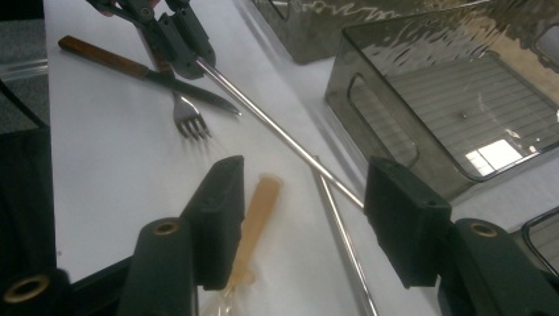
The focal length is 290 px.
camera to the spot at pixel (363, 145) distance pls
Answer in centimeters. 25
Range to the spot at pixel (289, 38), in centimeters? 31
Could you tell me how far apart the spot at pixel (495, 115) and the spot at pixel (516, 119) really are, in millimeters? 23
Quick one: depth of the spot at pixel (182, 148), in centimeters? 25
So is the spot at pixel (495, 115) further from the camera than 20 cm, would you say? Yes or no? Yes.
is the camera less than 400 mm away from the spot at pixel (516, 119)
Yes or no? Yes.
